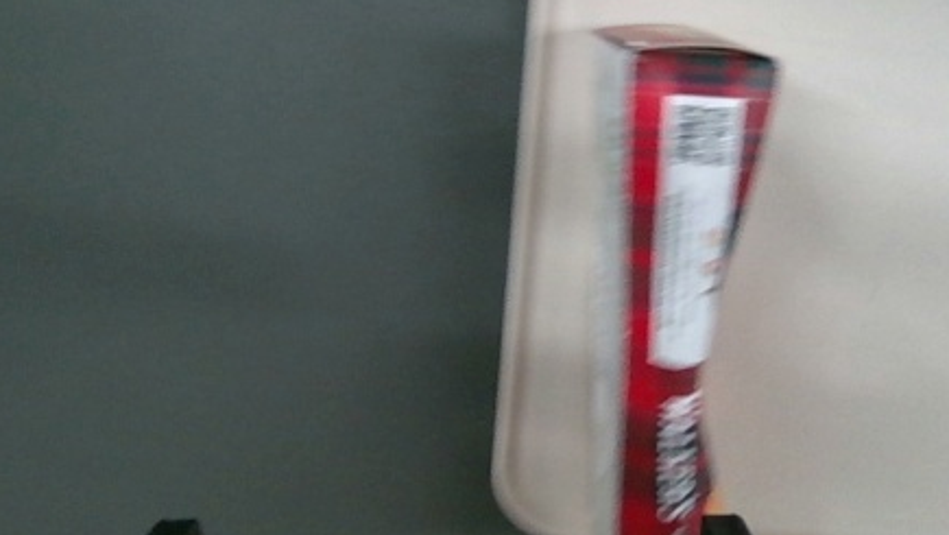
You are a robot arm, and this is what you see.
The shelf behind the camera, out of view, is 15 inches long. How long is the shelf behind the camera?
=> 15 inches
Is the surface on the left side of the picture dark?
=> Yes, the left side is a dark grey-green surface.
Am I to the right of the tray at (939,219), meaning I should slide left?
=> Nope
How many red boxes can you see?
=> Just one
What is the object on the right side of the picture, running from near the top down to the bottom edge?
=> It is a long red box with a dark plaid pattern and a white label.
